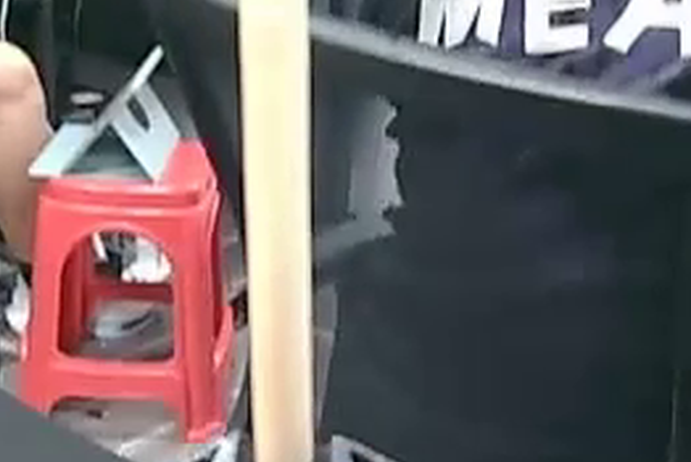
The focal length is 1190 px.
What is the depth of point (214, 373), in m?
1.665
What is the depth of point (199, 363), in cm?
165.3
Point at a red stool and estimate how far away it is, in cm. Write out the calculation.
Pixel: (172, 215)
Opposite edges: (36, 274), (223, 294)
Apparent size = √((223 - 36)² + (294 - 274)²) = 188 px
Real size ≈ 28.1 cm
Depth = focal length · real size / apparent size = 1190 · 28.1 / 188 = 177.9 cm
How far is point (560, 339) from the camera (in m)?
0.725
